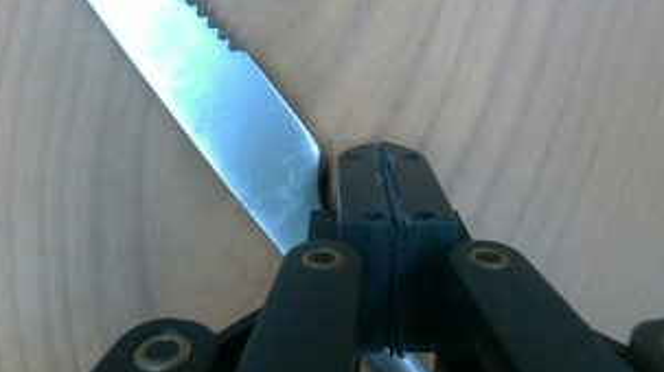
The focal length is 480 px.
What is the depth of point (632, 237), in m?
0.11
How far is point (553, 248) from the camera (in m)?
0.11
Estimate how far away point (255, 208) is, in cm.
10.1
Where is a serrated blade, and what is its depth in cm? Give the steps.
Pixel: (242, 125)
Endpoints: (163, 100), (228, 49)
Apparent span = √((228 - 163)² + (100 - 49)²) = 83 px
True span ≈ 1.8 cm
Depth = focal length × true span / apparent span = 480 × 1.8 / 83 = 10.4 cm
